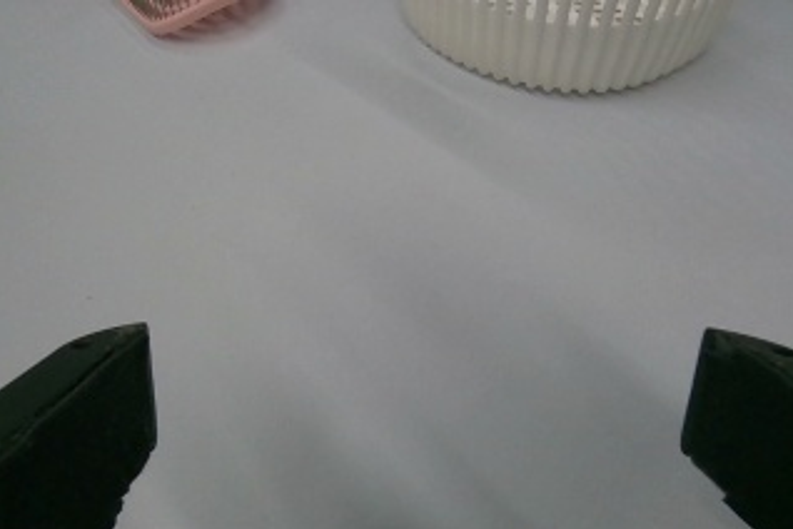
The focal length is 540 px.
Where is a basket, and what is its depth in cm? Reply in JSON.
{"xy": [569, 41], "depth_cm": 20.5}
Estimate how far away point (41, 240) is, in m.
0.210
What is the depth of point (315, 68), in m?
0.256
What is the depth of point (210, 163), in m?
0.225
